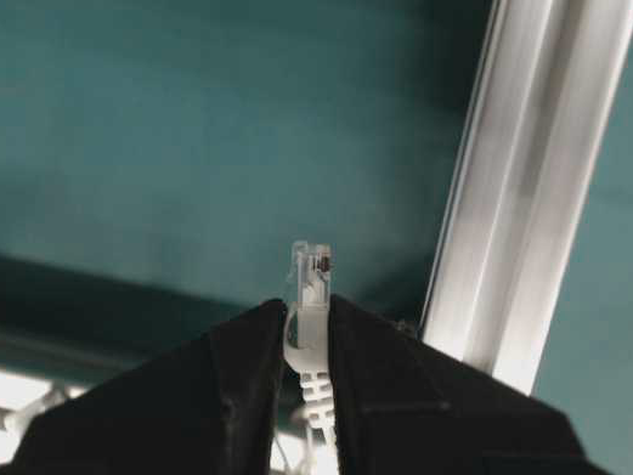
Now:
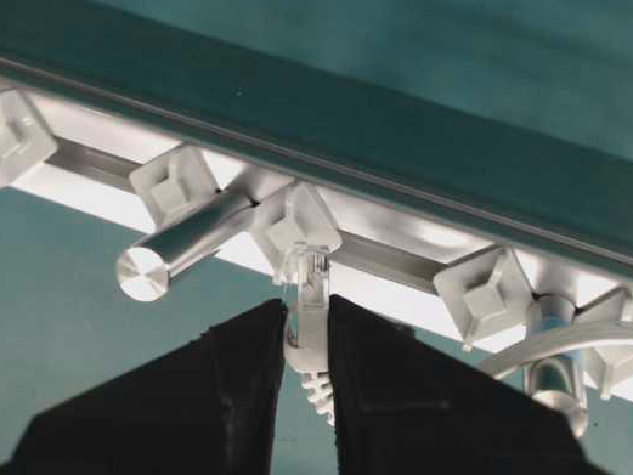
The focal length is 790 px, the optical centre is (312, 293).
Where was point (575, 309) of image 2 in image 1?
hidden
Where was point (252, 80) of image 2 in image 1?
out of view
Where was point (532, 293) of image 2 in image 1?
hidden
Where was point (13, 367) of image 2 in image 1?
out of view
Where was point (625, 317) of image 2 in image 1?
hidden
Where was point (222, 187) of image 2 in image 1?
out of view
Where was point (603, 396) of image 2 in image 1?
out of view
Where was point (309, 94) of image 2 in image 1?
out of view
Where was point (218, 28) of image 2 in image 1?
out of view
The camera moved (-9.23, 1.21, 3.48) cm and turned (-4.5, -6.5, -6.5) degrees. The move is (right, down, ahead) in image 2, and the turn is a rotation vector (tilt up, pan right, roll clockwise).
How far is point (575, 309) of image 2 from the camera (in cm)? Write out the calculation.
Same point in image 1: hidden, so can't triangulate
Estimated depth ≈ 18.7 cm
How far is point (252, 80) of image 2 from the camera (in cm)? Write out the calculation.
Same point in image 1: out of view, so can't triangulate
Estimated depth ≈ 22.5 cm
